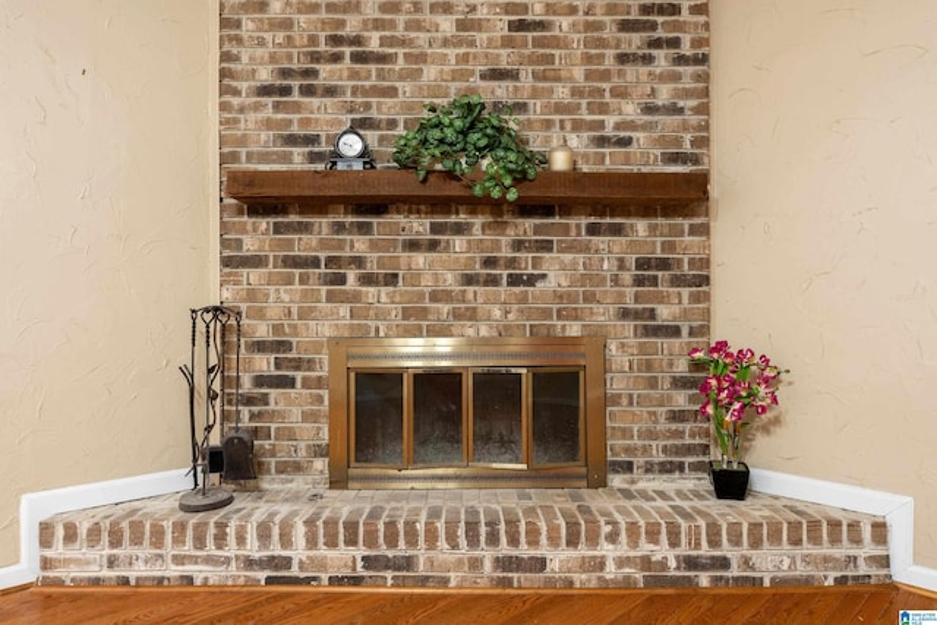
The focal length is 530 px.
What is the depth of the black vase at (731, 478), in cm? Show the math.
Edges: (708, 475), (749, 475)
Actual size ≈ 15.8 cm
Apparent size = 749 − 708 = 41 px
Distance = focal length × actual size / apparent size = 530 × 15.8 / 41 = 204.2 cm
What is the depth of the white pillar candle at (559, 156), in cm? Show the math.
Edges: (561, 144), (561, 171)
Actual size ≈ 11.0 cm
Apparent size = 171 − 144 = 27 px
Distance = focal length × actual size / apparent size = 530 × 11.0 / 27 = 215.9 cm
